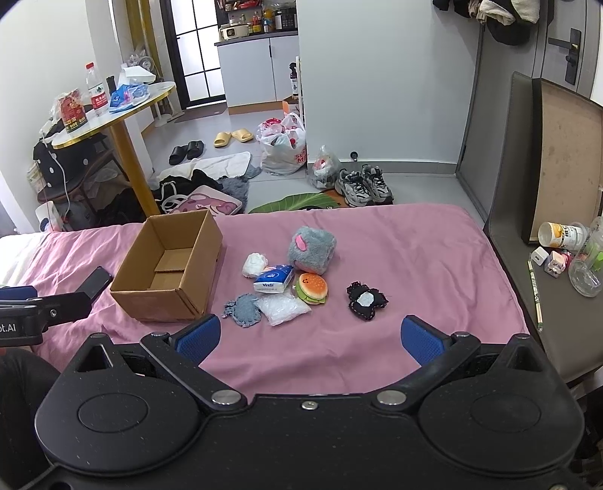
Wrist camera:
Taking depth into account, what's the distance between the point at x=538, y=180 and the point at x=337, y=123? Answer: 3.5 ft
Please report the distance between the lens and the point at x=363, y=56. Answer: 3.4 ft
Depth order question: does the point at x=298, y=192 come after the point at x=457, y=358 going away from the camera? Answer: Yes
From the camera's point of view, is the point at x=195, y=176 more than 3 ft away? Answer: Yes
